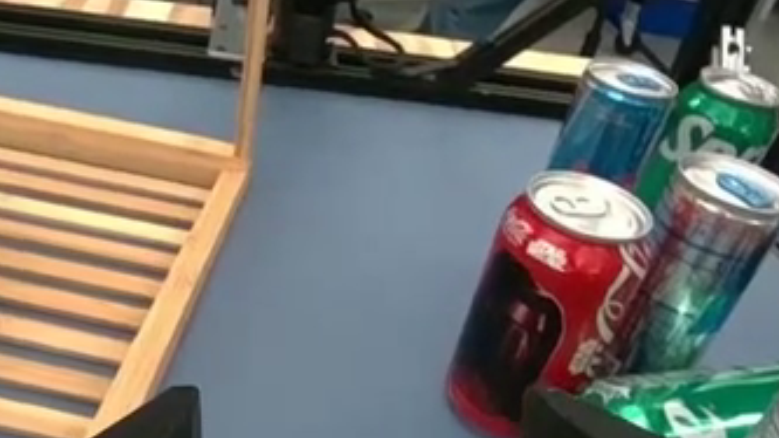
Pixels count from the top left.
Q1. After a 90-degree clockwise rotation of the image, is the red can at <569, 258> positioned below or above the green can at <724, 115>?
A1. Above.

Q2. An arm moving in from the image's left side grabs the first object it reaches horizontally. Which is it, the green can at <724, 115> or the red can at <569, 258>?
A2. The red can.

